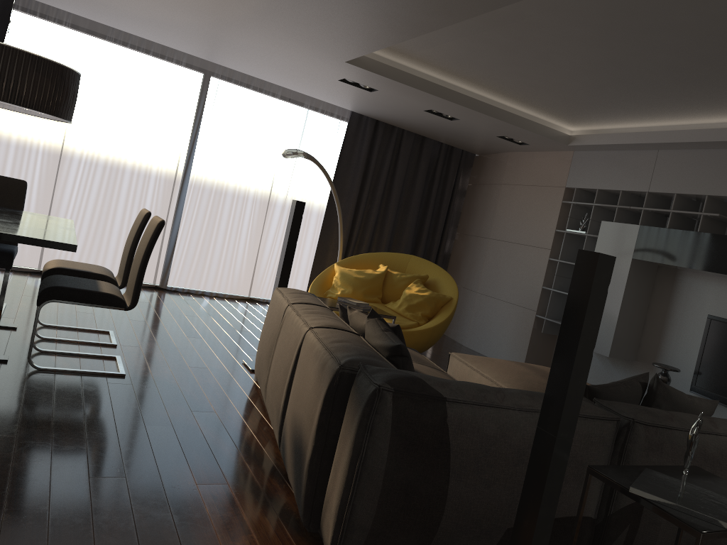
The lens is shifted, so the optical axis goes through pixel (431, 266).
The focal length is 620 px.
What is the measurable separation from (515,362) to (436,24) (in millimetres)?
2487

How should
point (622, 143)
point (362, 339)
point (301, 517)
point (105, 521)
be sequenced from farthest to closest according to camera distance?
point (622, 143) → point (362, 339) → point (301, 517) → point (105, 521)

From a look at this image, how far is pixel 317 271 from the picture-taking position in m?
7.65

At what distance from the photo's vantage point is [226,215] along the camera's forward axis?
7.24m

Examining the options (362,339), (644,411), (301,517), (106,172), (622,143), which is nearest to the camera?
(301,517)

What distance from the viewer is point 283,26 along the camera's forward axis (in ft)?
15.1

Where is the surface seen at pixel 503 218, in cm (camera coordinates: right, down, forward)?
(87, -58, 766)

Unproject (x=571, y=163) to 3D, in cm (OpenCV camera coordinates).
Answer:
(152, -112, 681)

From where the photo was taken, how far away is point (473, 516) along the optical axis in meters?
2.21

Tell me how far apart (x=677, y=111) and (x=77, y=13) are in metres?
5.35

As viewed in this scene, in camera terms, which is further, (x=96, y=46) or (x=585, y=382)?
(x=96, y=46)

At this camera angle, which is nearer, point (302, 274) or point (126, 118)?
point (126, 118)

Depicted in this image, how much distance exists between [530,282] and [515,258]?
0.43 metres

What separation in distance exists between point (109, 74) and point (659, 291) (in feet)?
19.3

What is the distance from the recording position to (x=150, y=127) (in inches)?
262

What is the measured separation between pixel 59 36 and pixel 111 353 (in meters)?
3.65

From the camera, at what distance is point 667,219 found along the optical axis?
6.04m

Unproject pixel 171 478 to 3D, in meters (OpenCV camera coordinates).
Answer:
(-1.08, 0.88, 2.58)

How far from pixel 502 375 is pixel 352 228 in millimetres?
4102

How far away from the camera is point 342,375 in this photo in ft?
7.72

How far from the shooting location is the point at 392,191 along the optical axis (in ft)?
26.5

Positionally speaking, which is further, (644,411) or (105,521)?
(644,411)

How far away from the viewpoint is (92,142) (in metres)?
6.36
